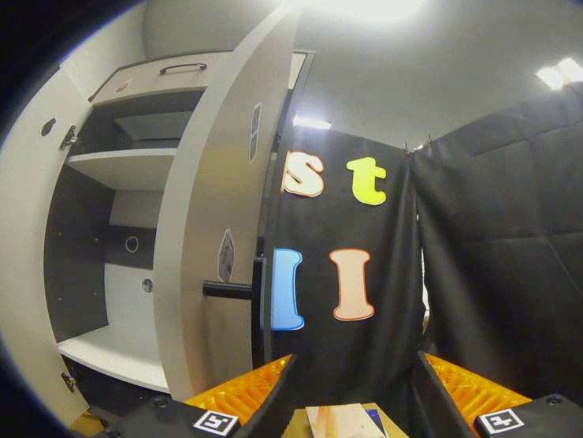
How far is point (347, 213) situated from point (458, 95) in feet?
5.555

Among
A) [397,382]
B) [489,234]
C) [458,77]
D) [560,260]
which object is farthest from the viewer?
[458,77]

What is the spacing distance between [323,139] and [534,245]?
1056 millimetres

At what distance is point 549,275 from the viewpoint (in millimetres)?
388

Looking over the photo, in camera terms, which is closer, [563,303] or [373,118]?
[563,303]

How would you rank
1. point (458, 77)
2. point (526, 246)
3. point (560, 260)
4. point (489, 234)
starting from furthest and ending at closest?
point (458, 77), point (489, 234), point (526, 246), point (560, 260)

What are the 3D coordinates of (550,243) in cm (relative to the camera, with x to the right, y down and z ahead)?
(69.7, 4.7, 41.0)

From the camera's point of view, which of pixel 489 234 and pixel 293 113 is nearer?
pixel 293 113

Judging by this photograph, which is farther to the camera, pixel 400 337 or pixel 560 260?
pixel 400 337

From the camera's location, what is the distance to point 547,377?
0.262 m

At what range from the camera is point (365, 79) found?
5.920 ft

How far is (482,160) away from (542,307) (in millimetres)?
654

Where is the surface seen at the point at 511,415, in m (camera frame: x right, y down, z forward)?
(0.072, 0.078, 0.034)

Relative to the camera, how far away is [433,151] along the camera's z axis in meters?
1.052

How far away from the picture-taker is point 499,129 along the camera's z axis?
2.205 ft

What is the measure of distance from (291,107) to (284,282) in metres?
0.608

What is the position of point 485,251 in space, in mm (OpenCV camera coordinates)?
(633, 105, 640)

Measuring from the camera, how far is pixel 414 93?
5.660ft

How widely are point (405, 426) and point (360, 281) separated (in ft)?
2.725

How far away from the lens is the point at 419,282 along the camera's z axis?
3.125 ft

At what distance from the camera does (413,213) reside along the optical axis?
109.0 centimetres

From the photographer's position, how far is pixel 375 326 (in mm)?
884

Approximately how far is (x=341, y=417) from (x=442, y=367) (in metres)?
0.672
